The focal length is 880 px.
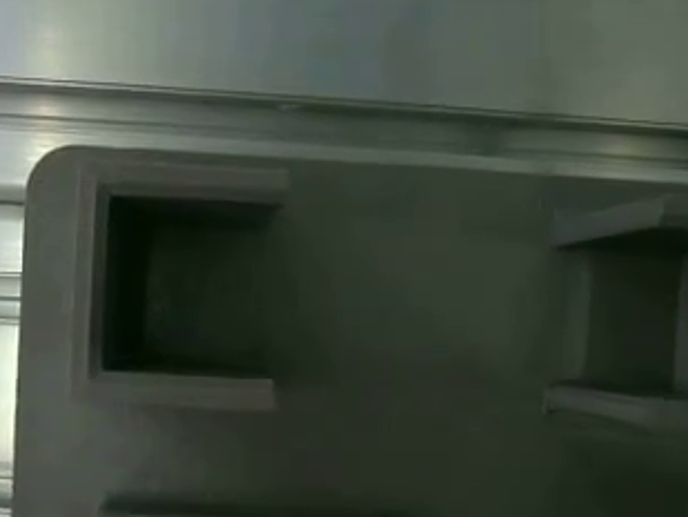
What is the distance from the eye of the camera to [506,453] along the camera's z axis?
0.608 feet

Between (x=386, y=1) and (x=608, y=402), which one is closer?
(x=608, y=402)

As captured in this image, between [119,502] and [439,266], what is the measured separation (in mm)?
80

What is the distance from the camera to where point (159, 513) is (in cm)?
17.0

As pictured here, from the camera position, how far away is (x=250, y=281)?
0.580 ft

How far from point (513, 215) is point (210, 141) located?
0.064 metres

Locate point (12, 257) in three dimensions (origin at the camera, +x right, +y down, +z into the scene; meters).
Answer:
(-0.068, -0.001, 0.174)

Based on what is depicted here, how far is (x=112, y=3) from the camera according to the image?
181 millimetres

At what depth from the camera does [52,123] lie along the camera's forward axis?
17.8cm

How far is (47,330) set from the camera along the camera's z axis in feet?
0.554

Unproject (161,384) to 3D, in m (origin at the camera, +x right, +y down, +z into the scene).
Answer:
(-0.029, 0.020, 0.136)

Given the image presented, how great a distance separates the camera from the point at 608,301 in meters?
0.191

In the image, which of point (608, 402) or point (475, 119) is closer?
point (608, 402)

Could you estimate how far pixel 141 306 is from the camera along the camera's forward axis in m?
0.171

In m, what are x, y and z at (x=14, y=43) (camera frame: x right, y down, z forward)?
(-0.067, -0.044, 0.176)

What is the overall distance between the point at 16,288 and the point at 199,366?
0.041m

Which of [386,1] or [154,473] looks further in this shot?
[386,1]

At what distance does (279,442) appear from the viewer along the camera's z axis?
6.93 inches

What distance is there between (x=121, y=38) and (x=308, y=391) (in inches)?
3.20

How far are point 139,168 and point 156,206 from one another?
0.011 m
